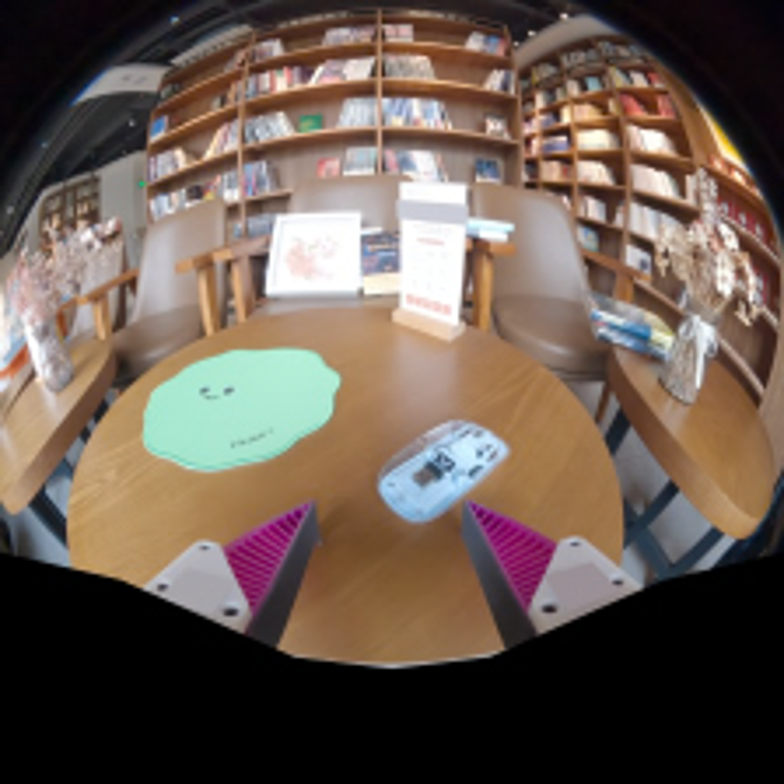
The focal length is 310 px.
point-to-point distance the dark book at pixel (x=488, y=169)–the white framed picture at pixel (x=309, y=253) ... 150 cm
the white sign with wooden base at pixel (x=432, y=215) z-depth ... 36 cm
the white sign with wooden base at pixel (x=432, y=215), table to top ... 21 cm
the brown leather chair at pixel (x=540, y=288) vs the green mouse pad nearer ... the green mouse pad
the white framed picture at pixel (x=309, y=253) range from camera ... 88 cm
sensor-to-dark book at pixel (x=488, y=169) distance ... 154 cm
